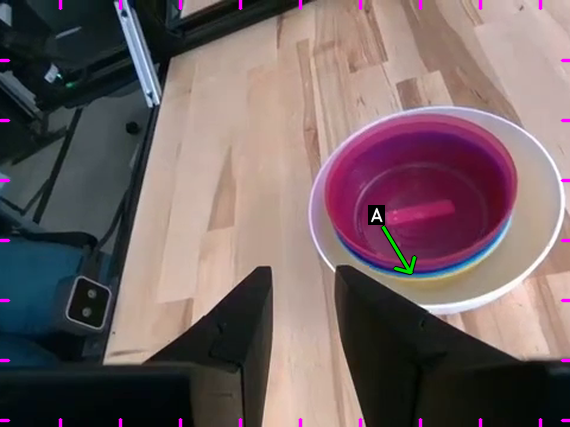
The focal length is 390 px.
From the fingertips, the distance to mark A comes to fifteen centimetres.
